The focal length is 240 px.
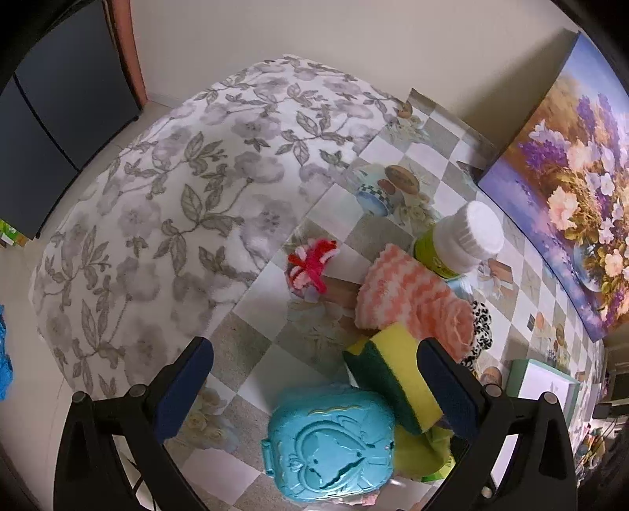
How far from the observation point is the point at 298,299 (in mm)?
231

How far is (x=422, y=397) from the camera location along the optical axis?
0.123m

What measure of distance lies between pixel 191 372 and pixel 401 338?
0.121 meters

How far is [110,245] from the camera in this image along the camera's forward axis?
8.55 inches

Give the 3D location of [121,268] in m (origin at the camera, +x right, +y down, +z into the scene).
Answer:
(-0.220, -0.002, 0.212)

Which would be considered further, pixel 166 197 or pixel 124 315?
pixel 166 197

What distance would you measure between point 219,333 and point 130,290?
117mm

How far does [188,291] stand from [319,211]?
0.536 ft

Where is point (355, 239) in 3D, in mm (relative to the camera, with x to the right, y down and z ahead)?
(46, -33, 257)

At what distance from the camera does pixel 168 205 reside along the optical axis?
241 mm

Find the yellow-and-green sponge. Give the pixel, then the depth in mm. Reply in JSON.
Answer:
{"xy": [397, 379], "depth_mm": 126}

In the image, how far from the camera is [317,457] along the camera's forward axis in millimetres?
114

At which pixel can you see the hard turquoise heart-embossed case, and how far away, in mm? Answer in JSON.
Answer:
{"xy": [334, 440], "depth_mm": 118}

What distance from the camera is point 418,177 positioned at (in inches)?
11.81

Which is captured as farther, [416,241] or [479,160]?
[479,160]

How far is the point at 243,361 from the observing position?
0.679 feet

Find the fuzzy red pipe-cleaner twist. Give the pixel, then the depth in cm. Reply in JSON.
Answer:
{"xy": [313, 265], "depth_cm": 21.9}

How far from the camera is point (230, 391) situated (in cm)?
19.6

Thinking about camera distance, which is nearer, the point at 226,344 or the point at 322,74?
the point at 226,344

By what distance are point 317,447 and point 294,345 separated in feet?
0.360
